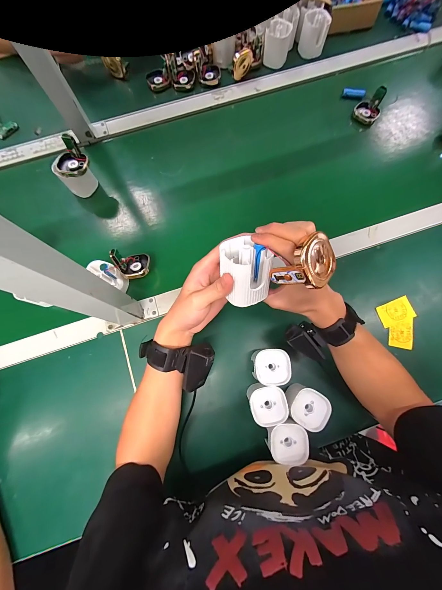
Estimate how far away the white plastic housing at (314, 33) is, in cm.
59.8
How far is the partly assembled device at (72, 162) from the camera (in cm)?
48.7
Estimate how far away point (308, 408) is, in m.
0.36
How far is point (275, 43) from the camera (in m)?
0.56
